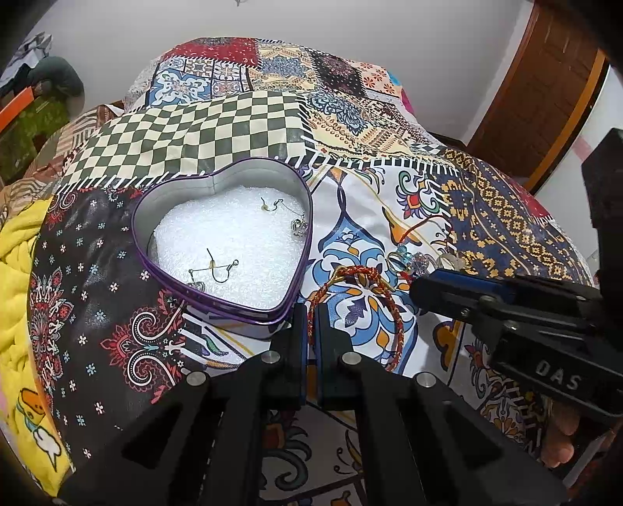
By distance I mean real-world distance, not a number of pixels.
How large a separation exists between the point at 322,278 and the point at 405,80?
5.727 feet

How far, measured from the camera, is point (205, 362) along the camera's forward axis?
94 mm

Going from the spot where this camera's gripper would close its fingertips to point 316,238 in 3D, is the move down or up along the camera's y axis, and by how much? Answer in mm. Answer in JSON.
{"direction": "up", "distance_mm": 43}

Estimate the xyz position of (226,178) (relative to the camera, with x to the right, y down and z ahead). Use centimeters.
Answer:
(-5.3, -4.5, 13.6)

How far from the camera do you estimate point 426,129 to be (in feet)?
5.46

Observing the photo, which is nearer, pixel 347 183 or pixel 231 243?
pixel 231 243

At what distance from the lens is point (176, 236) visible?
11.2cm

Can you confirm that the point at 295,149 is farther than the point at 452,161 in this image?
No

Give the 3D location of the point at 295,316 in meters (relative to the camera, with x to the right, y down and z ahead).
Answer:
(-0.008, 0.030, 0.105)

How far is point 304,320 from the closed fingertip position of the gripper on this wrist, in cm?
2.7

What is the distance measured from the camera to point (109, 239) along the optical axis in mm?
116

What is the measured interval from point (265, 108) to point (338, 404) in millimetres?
223

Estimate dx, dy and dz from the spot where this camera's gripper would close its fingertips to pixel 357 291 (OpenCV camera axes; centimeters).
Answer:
(2.6, -1.1, 0.4)

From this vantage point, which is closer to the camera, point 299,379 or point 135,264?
point 299,379

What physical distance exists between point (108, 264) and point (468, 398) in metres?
0.24

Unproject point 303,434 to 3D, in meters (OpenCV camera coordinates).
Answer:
(-0.004, 0.081, 0.082)

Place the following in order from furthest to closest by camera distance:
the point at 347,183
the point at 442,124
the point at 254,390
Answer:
1. the point at 442,124
2. the point at 347,183
3. the point at 254,390

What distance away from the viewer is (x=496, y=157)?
1.39 metres

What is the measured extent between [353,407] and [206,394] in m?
0.05

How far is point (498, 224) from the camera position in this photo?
0.20m

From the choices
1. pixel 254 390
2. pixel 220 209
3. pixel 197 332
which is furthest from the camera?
pixel 220 209

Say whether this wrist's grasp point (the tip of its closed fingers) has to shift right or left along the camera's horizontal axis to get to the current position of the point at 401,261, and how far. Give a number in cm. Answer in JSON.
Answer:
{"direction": "right", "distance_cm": 6.3}

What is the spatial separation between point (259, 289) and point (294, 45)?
71.7cm

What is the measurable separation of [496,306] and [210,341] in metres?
0.13

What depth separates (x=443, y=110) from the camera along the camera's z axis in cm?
150.1

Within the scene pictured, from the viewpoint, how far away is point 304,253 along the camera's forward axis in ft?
0.35

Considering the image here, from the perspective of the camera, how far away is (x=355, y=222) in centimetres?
16.5
